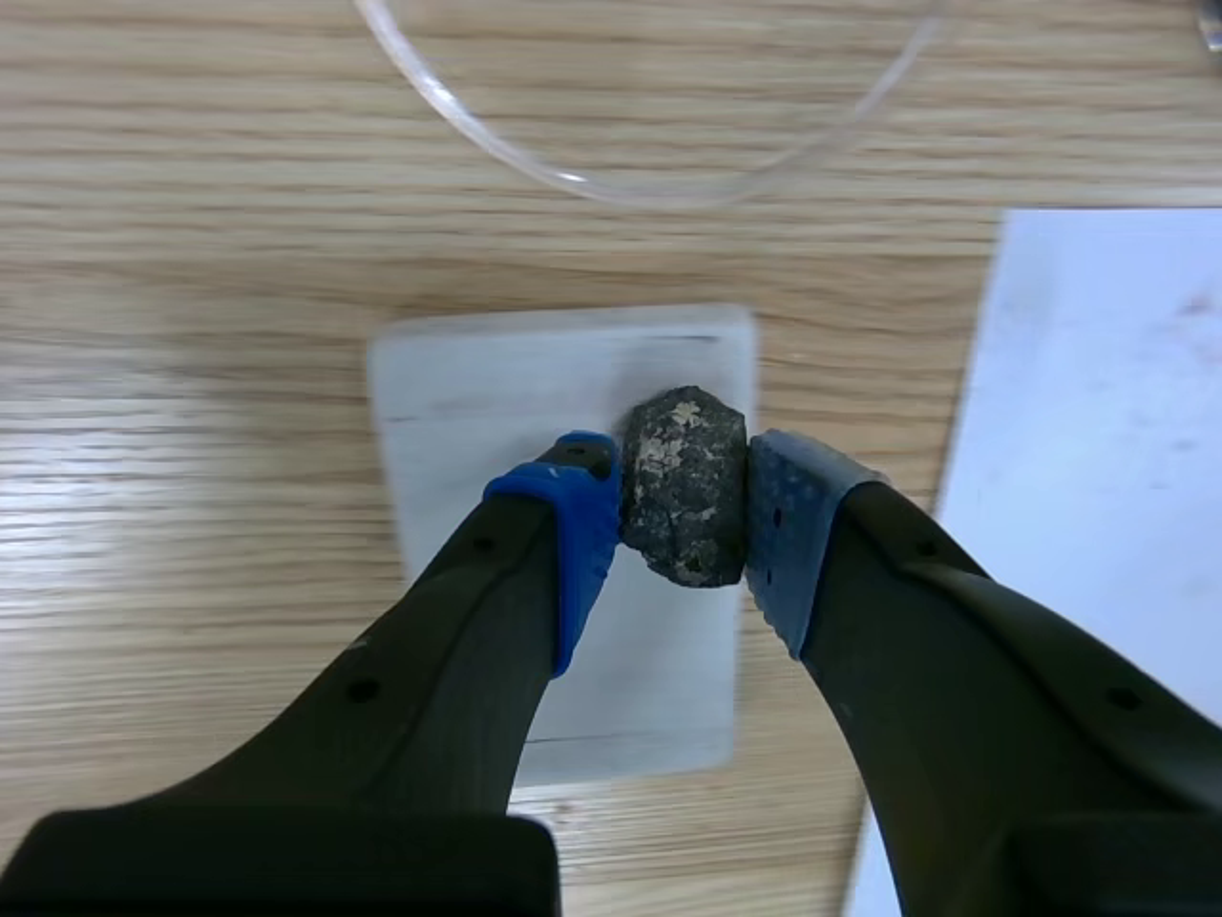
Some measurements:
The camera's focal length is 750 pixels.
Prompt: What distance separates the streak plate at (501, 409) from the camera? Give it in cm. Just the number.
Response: 11.7

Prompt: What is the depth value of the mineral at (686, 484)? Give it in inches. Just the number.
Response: 5.0

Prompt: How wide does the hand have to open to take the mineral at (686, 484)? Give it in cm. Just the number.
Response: 2.1

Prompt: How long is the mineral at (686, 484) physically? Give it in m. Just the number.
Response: 0.035

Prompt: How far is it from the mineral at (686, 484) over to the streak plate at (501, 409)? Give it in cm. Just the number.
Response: 3.4

